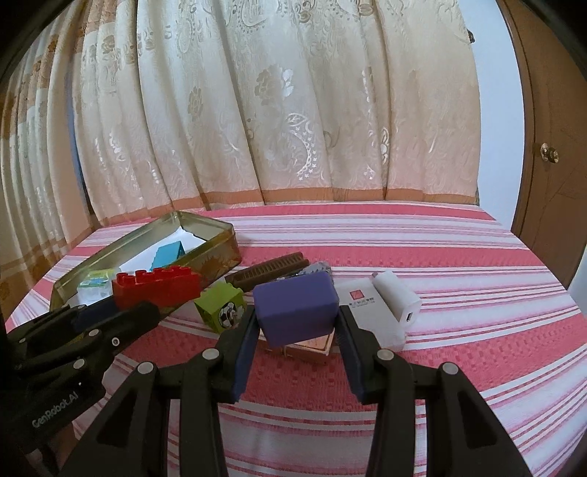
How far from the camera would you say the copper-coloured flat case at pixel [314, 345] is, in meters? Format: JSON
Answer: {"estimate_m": 0.163}
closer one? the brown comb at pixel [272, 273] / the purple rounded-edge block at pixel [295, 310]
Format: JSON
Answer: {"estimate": "purple rounded-edge block"}
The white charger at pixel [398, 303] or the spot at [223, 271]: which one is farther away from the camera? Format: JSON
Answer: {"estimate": "spot at [223, 271]"}
